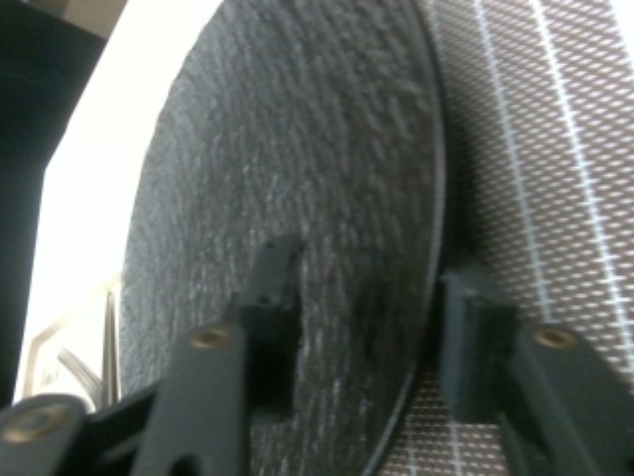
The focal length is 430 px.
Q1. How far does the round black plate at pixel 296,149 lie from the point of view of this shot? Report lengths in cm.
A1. It's 14.6 centimeters away.

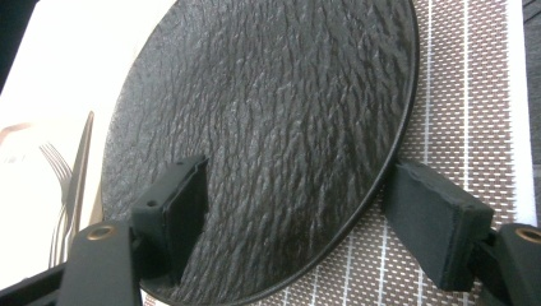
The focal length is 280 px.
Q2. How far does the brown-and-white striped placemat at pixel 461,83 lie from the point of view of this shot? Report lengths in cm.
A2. It's 10.9 centimeters away.

